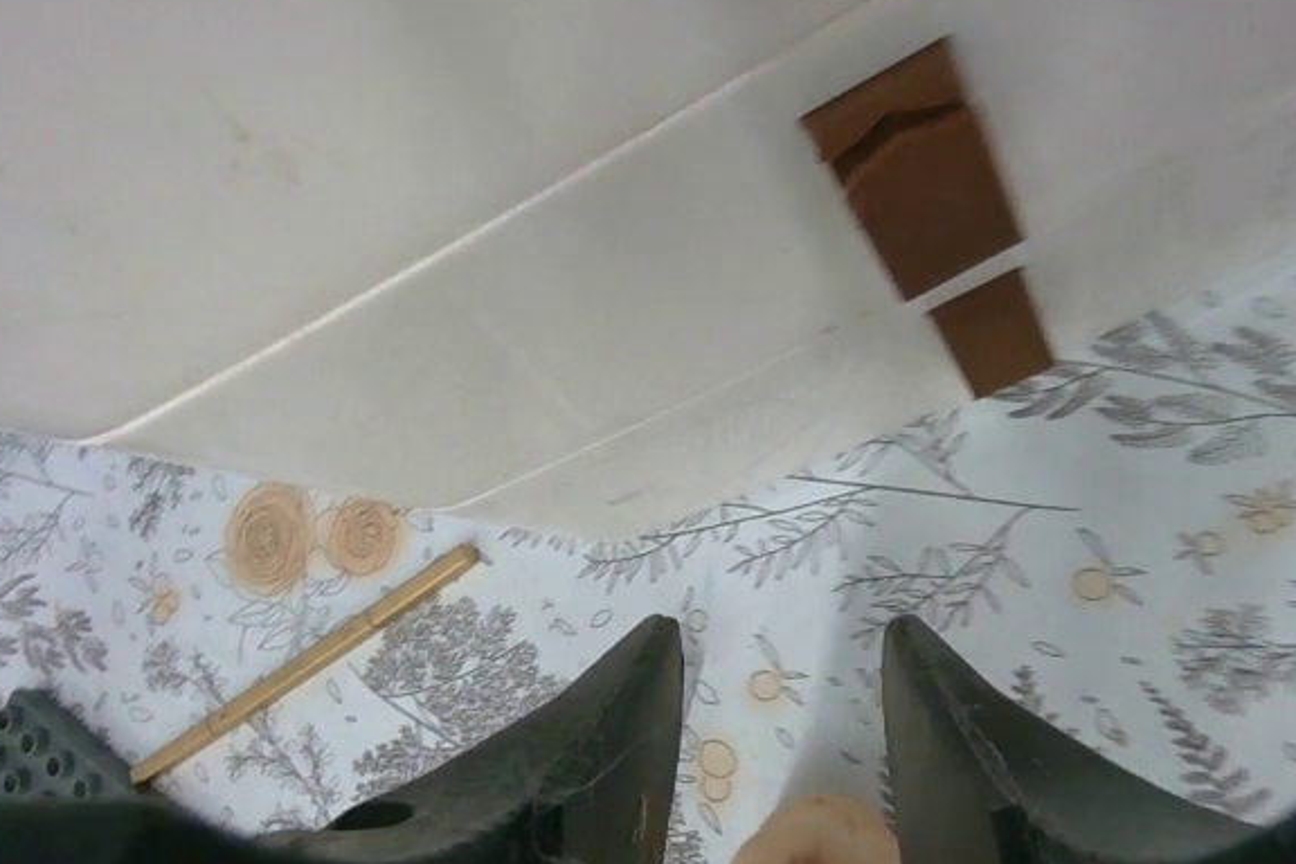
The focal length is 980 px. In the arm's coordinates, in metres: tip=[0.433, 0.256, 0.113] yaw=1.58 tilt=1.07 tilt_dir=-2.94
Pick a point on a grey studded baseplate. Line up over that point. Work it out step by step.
Grey studded baseplate: at (43, 759)
Going straight down, the gripper lands at: (924, 653)
Offset right in the picture ≈ -0.312 m
Offset up in the picture ≈ -0.032 m
Picture right, in the arm's axes = (cos(yaw), sin(yaw)) = (cos(1.58), sin(1.58)) = (-0.009, 1.000)
Picture up, in the arm's axes = (-sin(yaw), cos(yaw)) = (-1.000, -0.009)
Move = offset right * picture right + offset up * picture up = -0.312 * (-0.009, 1.000) + (-0.032) * (-1.000, -0.009) = (0.035, -0.312) m
Goal = tip + move = (0.433, 0.256) + (0.035, -0.312) = (0.468, -0.056) m
Length of the move = sqrt(0.035^2 + (-0.312)^2) = 0.314 m
Lined up before moving (within 0.02 m)? 0.314 >= 0.02, so no
